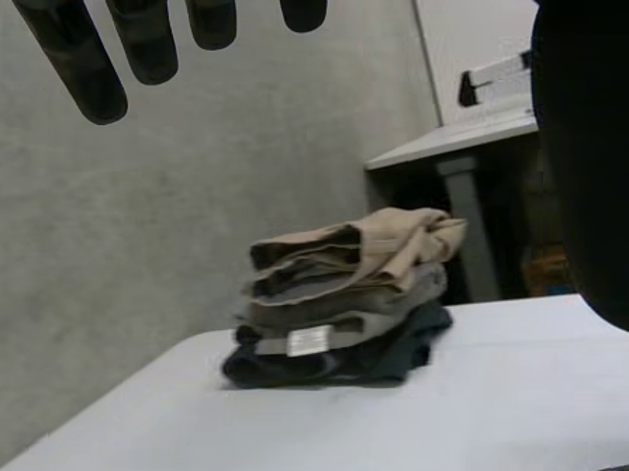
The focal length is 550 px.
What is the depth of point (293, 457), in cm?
49.3
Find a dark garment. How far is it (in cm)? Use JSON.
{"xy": [389, 357], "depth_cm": 58.0}
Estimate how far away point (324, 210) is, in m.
1.49
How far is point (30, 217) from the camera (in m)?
0.73
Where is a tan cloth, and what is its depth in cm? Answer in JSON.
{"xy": [376, 249], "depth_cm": 57.7}
